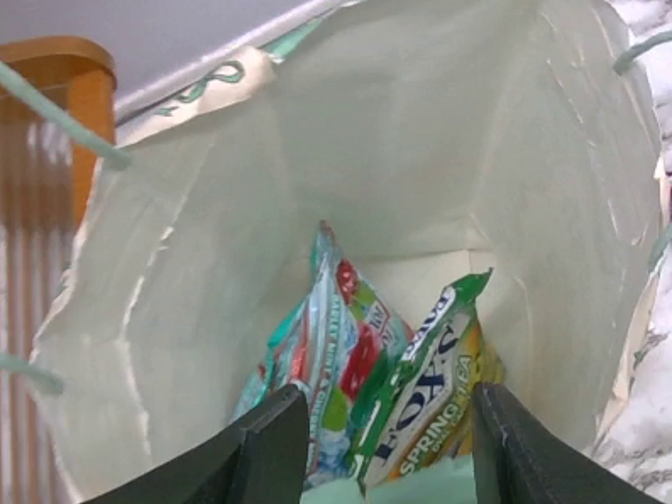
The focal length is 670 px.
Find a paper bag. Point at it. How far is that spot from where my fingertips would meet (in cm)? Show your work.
Where the fingertips would meet: pixel (388, 397), depth ≈ 14.9 cm
Paper bag: pixel (434, 119), depth ≈ 30.4 cm
Forward = object depth − fingertip depth = 30.4 − 14.9 = 15.5 cm
Right of the fingertips ≈ 1.3 cm
Down from the fingertips ≈ -10.8 cm
Straight-line distance = √(forward² + right² + down²) = √(15.5² + 1.3² + (-10.8)²) = 18.9 cm
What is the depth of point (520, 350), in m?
0.39
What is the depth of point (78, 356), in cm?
19.8
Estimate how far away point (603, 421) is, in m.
0.18
